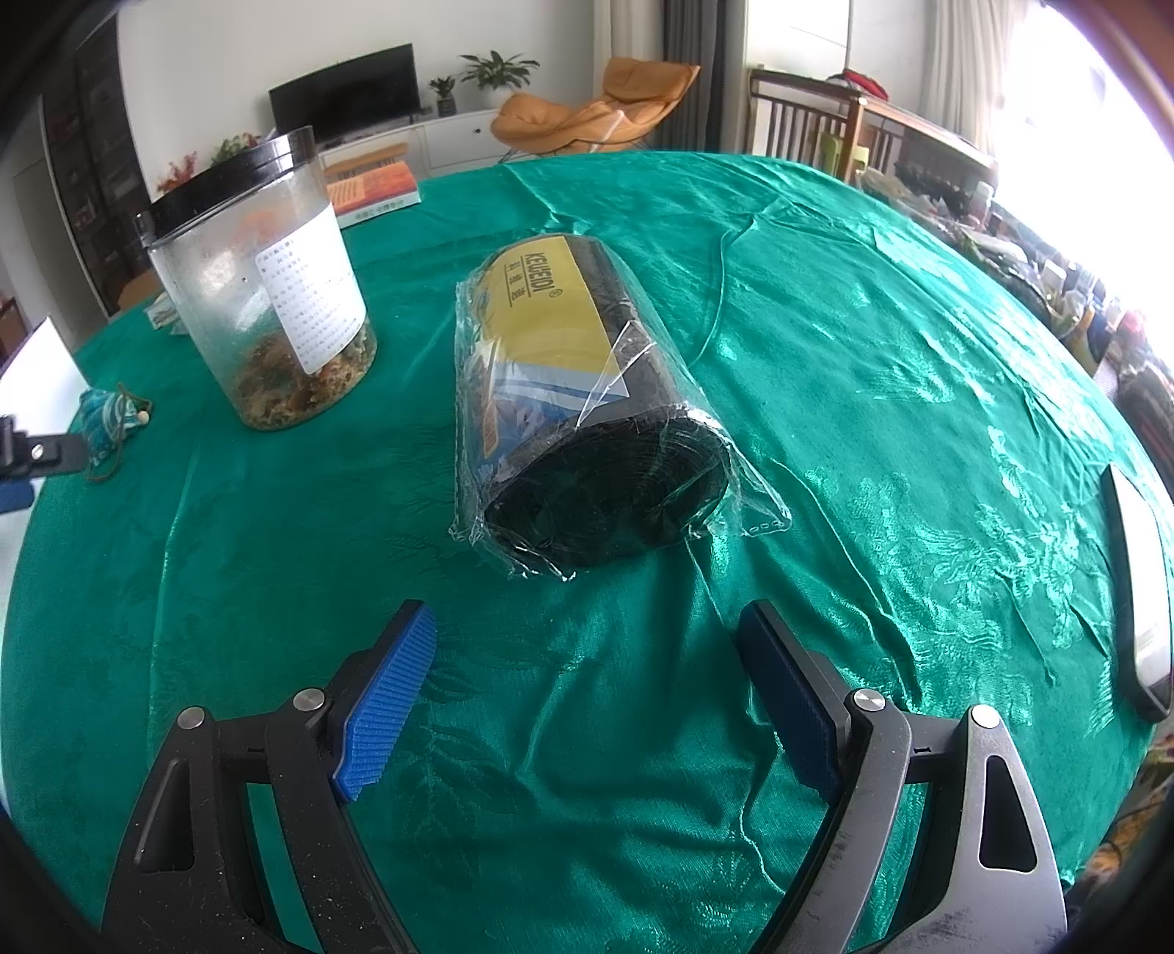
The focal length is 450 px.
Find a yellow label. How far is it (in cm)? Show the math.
Pixel: (540, 316)
Opposite edges: (493, 339), (592, 299)
Apparent size = √((592 - 493)² + (339 - 299)²) = 107 px
Actual size ≈ 2.9 cm
Depth = focal length × actual size / apparent size = 450 × 2.9 / 107 = 12.2 cm
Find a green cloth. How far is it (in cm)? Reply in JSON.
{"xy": [588, 783], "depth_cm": 9.6}
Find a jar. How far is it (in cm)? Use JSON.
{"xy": [246, 249], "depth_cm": 11.5}
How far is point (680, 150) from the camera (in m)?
2.016
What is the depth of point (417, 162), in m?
2.008
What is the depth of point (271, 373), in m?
0.155
